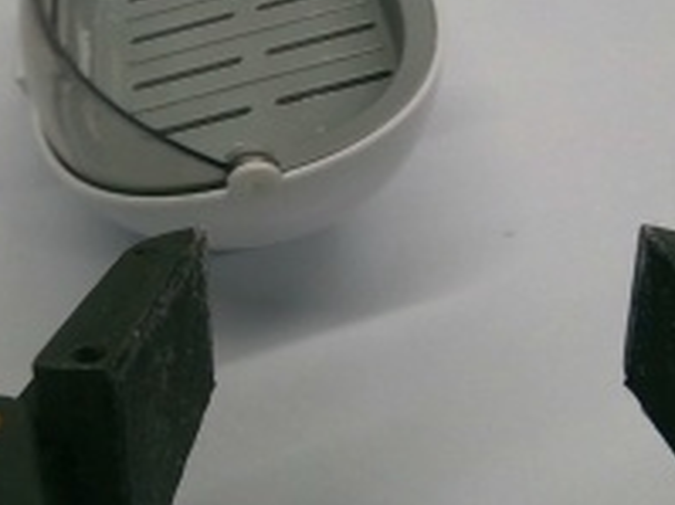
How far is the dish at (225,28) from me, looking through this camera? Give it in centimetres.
Maybe 17.5 cm.
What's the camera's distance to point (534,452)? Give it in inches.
It's roughly 6.2 in from the lens.
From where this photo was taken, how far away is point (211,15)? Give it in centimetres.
Its depth is about 17.9 cm.
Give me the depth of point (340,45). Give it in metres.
Depth: 0.166 m.
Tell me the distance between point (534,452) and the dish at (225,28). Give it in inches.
It's about 4.7 in.
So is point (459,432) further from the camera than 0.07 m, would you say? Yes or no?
Yes.
